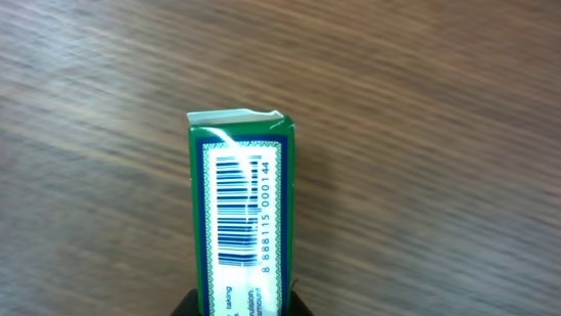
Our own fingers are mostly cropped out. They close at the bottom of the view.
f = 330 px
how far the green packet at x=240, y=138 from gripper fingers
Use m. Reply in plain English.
The gap between the jaw tips and the green packet at x=240, y=138 is about 0.051 m.

